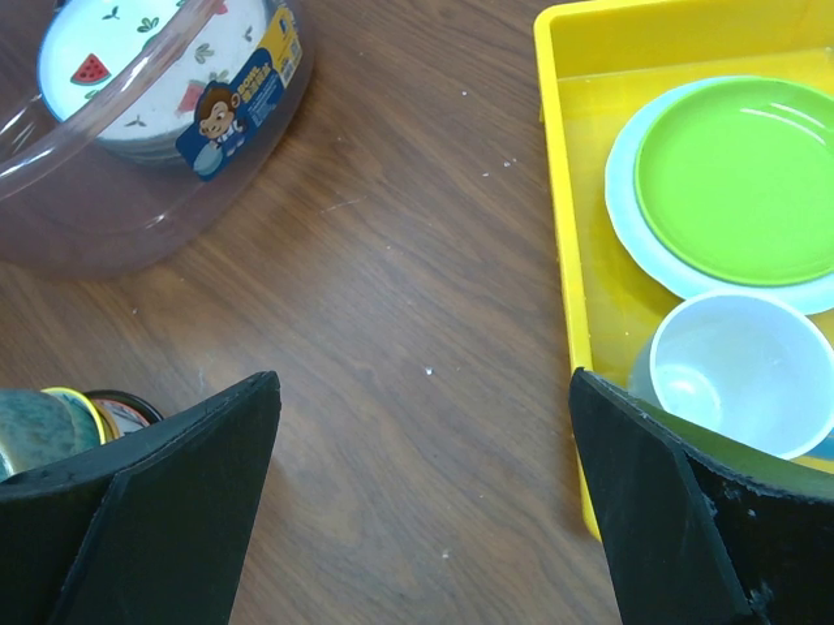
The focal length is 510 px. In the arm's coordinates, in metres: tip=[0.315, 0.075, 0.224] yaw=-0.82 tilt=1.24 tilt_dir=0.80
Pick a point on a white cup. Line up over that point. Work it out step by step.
White cup: at (736, 363)
Where the gripper would land: (471, 455)
Error right in the image ≈ 0.158 m
Error up in the image ≈ 0.044 m
Image right, in the arm's axes = (cos(yaw), sin(yaw)) = (cos(-0.82), sin(-0.82)) = (0.682, -0.731)
Image up, in the arm's axes = (-sin(yaw), cos(yaw)) = (0.731, 0.682)
Move = error right × image right + error up × image up = 0.158 × (0.682, -0.731) + 0.044 × (0.731, 0.682) = (0.140, -0.085) m
New position = tip + move = (0.315, 0.075) + (0.140, -0.085) = (0.455, -0.010) m
Length of the move = √(0.140² + (-0.085)²) = 0.164 m
Lined up before moving (within 0.02 m)? 0.164 ≥ 0.02, so no
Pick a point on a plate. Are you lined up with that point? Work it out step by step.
Plate: at (734, 172)
Where the gripper would land: (471, 455)
Error right in the image ≈ 0.185 m
Error up in the image ≈ 0.178 m
Image right, in the arm's axes = (cos(yaw), sin(yaw)) = (cos(-0.82), sin(-0.82)) = (0.682, -0.731)
Image up, in the arm's axes = (-sin(yaw), cos(yaw)) = (0.731, 0.682)
Move = error right × image right + error up × image up = 0.185 × (0.682, -0.731) + 0.178 × (0.731, 0.682) = (0.256, -0.014) m
New position = tip + move = (0.315, 0.075) + (0.256, -0.014) = (0.571, 0.061) m
Length of the move = √(0.256² + (-0.014)²) = 0.256 m
Lined up (within 0.02 m)? 0.256 ≥ 0.02, so no
